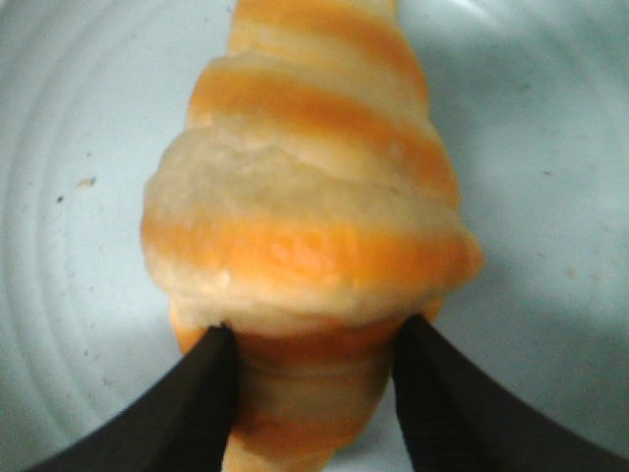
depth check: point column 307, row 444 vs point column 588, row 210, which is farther point column 588, row 210
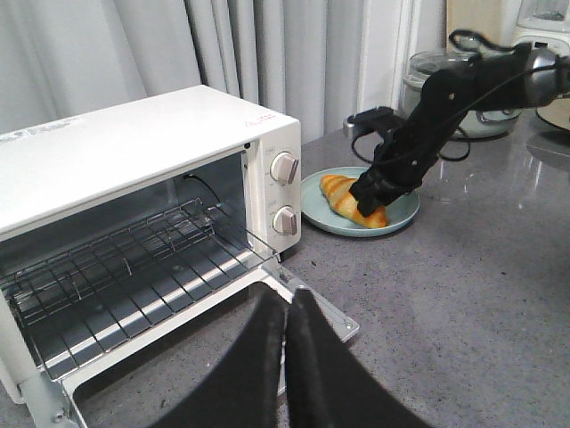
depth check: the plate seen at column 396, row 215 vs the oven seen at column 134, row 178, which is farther the plate
